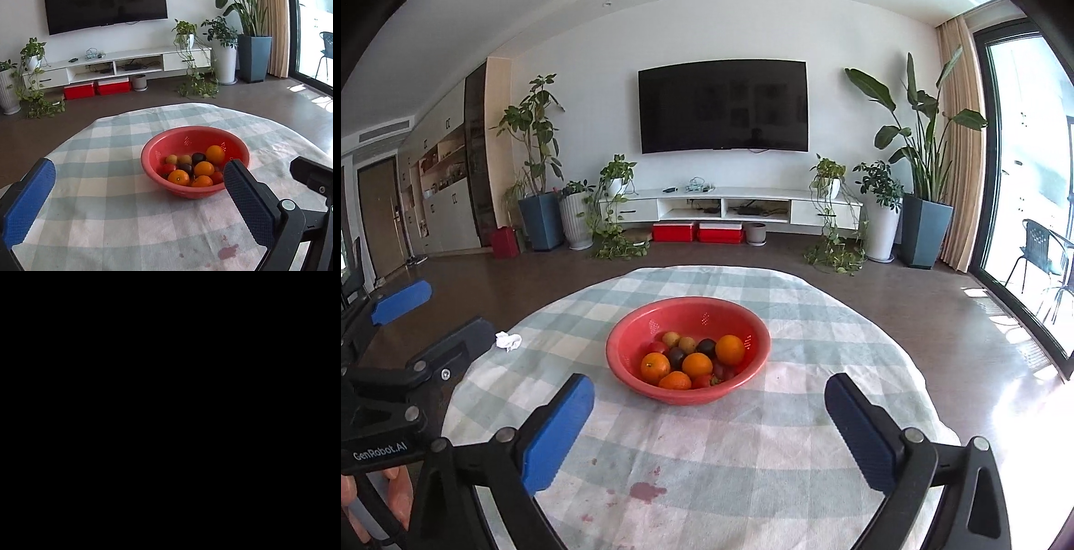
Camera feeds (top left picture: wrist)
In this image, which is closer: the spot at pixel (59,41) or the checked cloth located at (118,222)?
the checked cloth located at (118,222)
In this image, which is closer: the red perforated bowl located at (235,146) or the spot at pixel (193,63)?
the red perforated bowl located at (235,146)
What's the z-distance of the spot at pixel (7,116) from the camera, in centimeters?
around 176.9 centimeters
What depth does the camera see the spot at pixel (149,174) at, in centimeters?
around 32.1 centimeters
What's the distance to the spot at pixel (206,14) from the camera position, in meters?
around 2.067 meters
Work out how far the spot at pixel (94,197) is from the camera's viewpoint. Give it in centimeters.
around 34.5 centimeters
